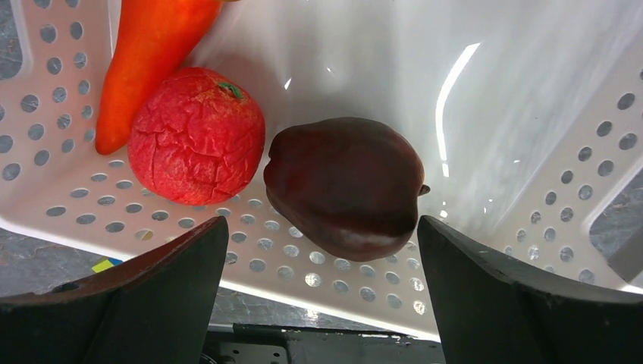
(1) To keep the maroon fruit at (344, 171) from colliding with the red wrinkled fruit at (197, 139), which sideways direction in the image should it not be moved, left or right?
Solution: left
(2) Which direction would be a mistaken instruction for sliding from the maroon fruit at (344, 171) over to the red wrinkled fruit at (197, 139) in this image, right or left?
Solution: right
